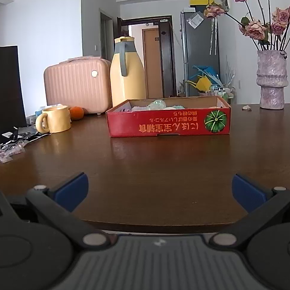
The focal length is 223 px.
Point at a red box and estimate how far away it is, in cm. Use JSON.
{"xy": [169, 126], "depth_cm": 57.1}
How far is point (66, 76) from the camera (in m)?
0.875
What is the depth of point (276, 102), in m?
0.810
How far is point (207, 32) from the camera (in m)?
3.174
